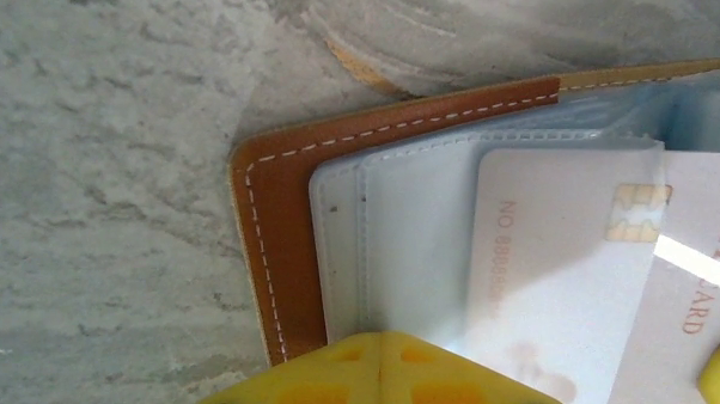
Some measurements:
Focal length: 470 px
* **the printed card at column 689, row 303 distance (gripper tips):** 0.060 metres
* **the white card at column 557, row 255 offset above or below gripper aim (wrist camera):** up 0.024 metres
* **hand lateral shift for the white card at column 557, row 255:** right 0.032 metres
